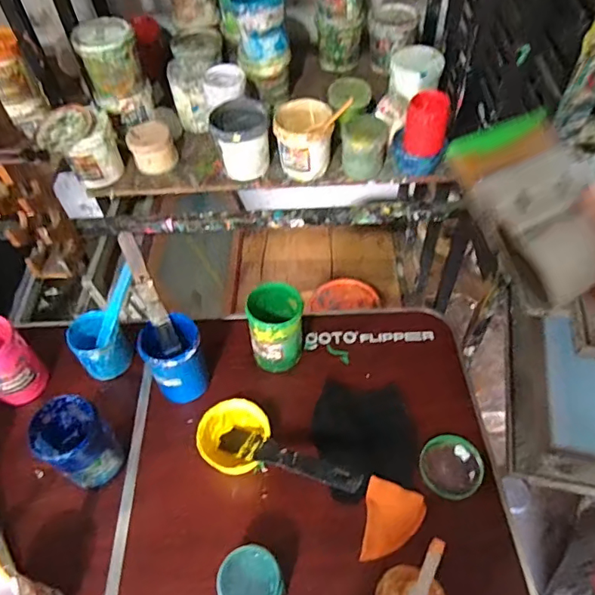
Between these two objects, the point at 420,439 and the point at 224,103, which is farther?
the point at 224,103

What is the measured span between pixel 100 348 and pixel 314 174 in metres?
0.557

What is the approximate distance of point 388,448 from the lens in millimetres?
826

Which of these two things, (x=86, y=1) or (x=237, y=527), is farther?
(x=86, y=1)

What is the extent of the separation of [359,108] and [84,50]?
57.8 centimetres

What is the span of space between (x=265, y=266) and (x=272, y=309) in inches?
33.25

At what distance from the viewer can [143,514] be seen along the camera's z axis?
0.769 meters

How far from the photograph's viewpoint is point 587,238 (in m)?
0.339

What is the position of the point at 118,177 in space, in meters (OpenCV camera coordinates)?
(-0.399, -0.269, 1.105)

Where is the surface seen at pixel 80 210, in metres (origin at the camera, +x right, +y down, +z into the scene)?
(-0.866, -0.348, 1.971)

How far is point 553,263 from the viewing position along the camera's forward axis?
0.321 m

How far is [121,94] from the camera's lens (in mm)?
1066

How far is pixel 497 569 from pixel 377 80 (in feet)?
3.797

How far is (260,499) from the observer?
0.771m

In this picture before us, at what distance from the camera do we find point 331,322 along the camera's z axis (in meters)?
0.985

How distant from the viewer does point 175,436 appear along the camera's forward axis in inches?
33.26

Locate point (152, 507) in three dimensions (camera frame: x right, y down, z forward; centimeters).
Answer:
(-22.7, 32.8, 77.5)

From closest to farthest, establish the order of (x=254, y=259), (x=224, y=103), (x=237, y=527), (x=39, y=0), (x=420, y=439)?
(x=237, y=527) → (x=420, y=439) → (x=224, y=103) → (x=39, y=0) → (x=254, y=259)

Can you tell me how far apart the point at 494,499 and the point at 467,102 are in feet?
2.528

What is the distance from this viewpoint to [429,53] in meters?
1.089

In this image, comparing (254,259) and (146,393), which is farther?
(254,259)

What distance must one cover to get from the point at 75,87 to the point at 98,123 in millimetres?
422

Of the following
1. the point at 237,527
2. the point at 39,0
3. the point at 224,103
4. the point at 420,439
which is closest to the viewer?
the point at 237,527
